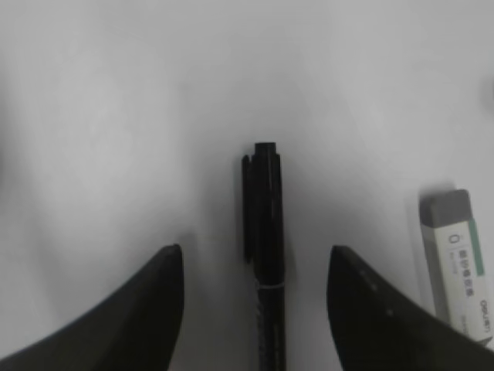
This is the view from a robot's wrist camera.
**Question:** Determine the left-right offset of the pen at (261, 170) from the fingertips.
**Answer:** 0.2 cm to the right.

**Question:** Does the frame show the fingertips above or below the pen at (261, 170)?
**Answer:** Below.

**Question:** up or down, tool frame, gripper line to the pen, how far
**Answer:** 3.0 cm up.

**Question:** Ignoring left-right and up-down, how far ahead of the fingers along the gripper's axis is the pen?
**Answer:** Approximately 2.1 cm.

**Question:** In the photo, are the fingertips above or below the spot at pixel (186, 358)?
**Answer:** Above.

